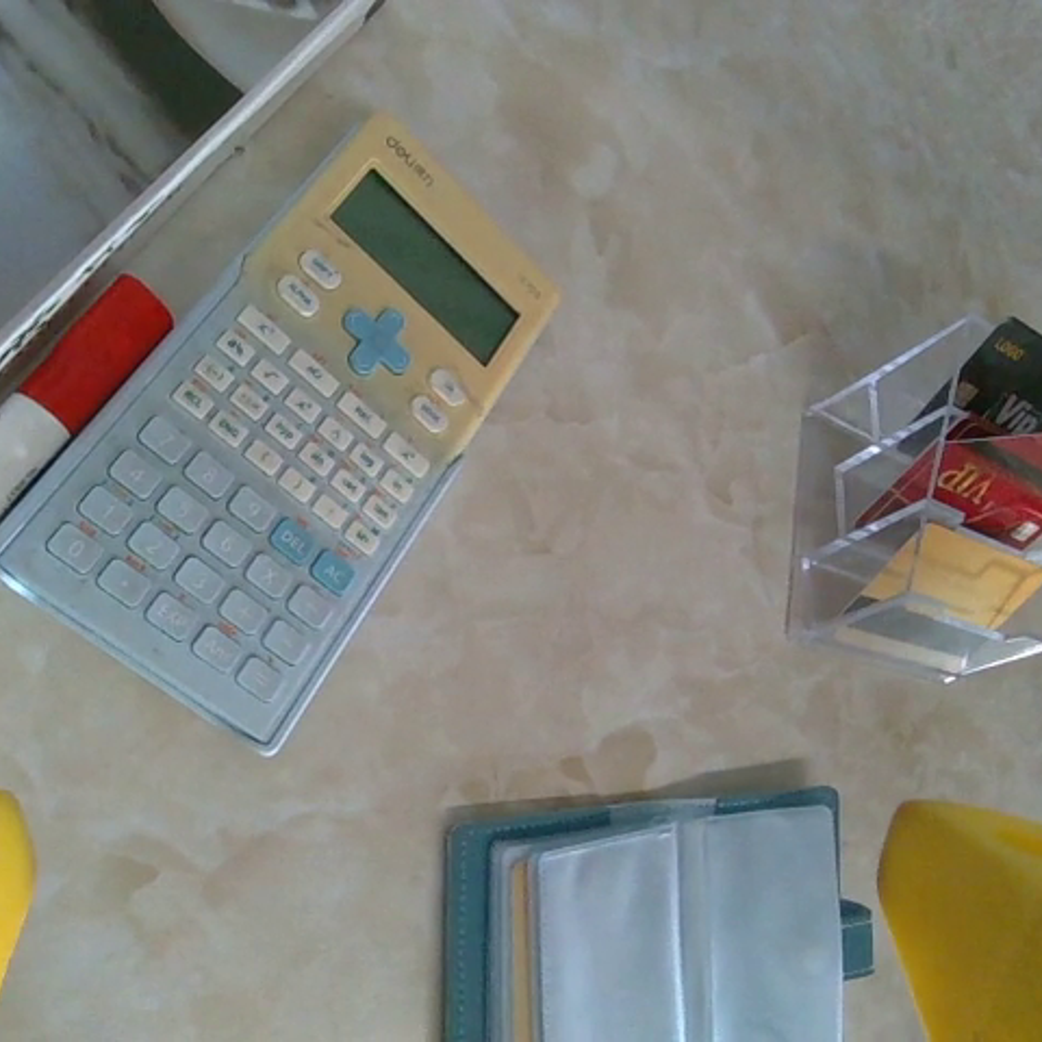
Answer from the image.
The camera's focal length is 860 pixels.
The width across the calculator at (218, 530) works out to 0.079m.
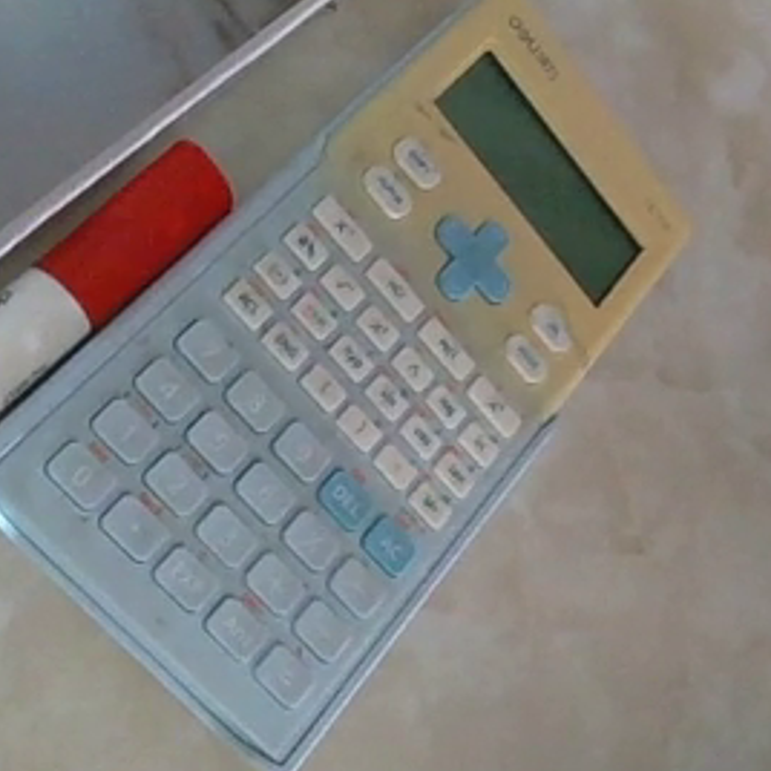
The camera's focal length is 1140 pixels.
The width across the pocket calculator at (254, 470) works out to 0.079m.
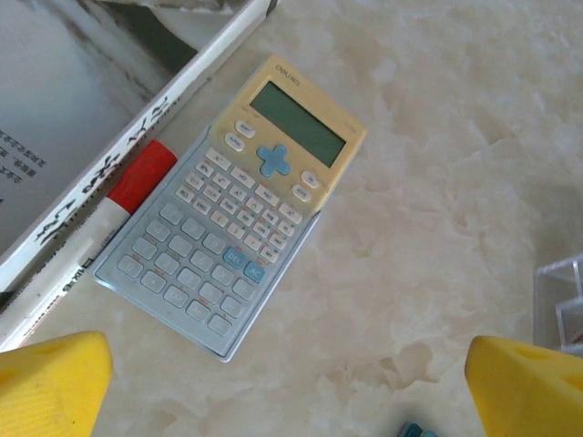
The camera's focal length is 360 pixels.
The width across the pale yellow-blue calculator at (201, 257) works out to 0.078m.
